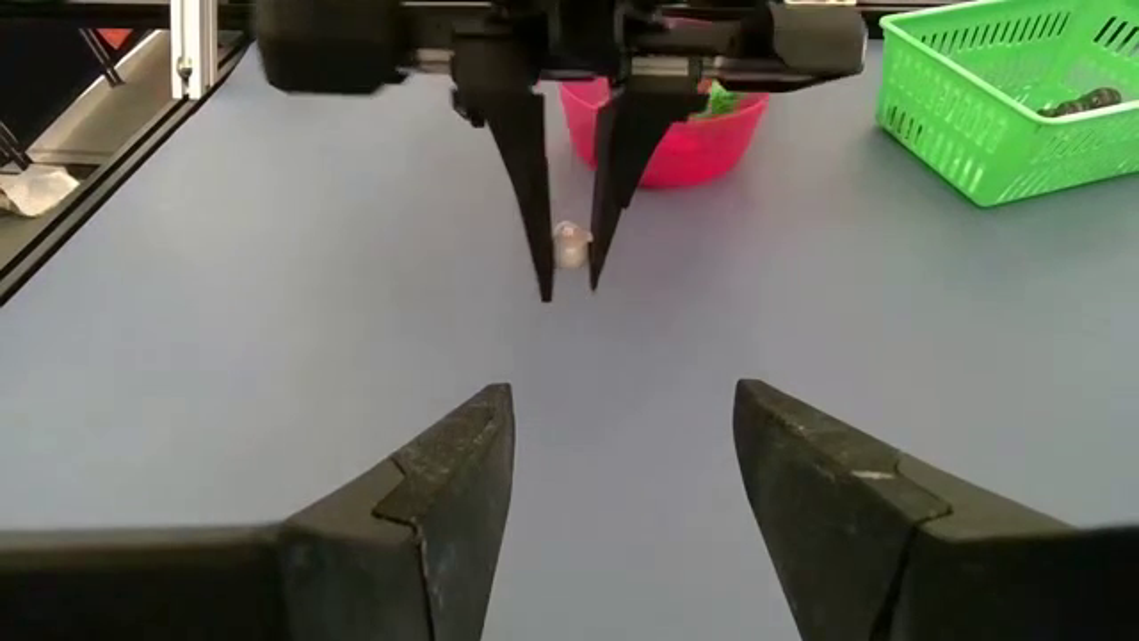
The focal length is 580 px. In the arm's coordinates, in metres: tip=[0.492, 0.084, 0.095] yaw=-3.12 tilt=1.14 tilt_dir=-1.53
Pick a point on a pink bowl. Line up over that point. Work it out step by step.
Pink bowl: pixel (702, 148)
Spot straight below the gripper: (610, 595)
Offset right in the image ≈ 0.055 m
Offset up in the image ≈ 0.196 m
Image right, in the arm's axes = (cos(yaw), sin(yaw)) = (cos(-3.12), sin(-3.12)) = (-1.000, -0.022)
Image up, in the arm's axes = (-sin(yaw), cos(yaw)) = (0.022, -1.000)
Move = offset right × image right + offset up × image up = 0.055 × (-1.000, -0.022) + 0.196 × (0.022, -1.000) = (-0.051, -0.197) m
New position = tip + move = (0.492, 0.084) + (-0.051, -0.197) = (0.441, -0.113) m
Distance to move = √((-0.051)² + (-0.197)²) = 0.203 m
Lined up to begin with (within 0.02 m)? 0.203 ≥ 0.02, so no
